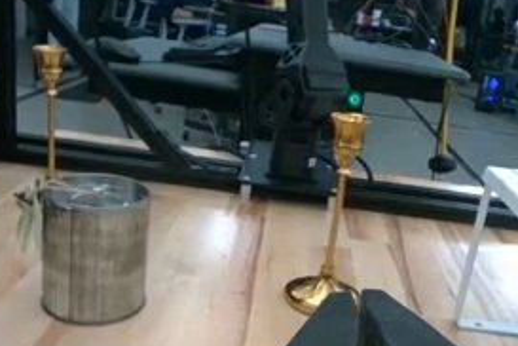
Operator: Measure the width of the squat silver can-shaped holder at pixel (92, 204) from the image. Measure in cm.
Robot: Roughly 7.2cm.
